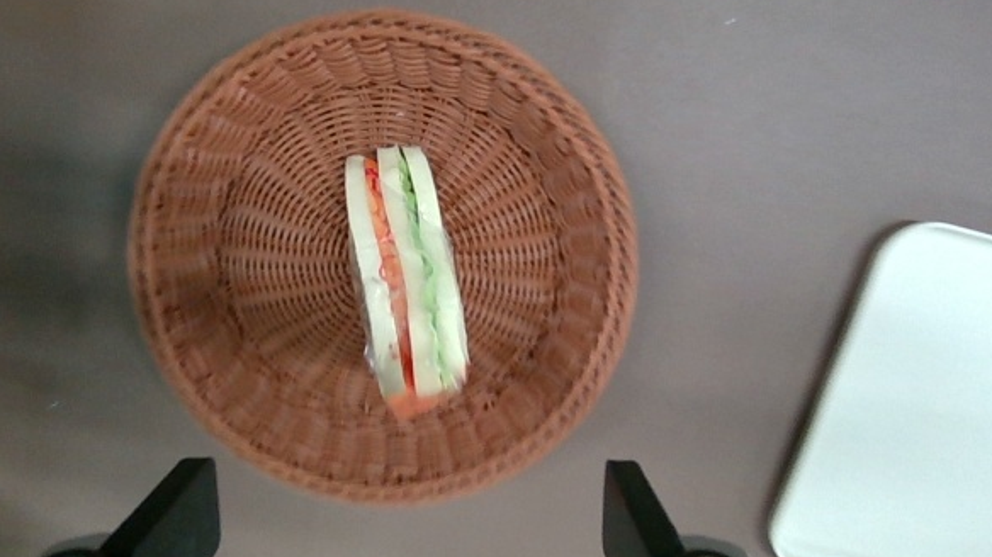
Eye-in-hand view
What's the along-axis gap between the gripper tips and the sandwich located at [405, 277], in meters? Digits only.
0.181
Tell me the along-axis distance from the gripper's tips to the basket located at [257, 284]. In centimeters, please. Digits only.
26.3
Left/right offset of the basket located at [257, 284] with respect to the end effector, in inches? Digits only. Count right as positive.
-4.7
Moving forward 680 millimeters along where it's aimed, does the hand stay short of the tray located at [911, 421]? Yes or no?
No
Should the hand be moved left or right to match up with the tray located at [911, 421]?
right
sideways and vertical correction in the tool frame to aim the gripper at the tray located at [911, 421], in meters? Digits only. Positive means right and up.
0.325, -0.109
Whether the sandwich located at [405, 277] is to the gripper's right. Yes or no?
No
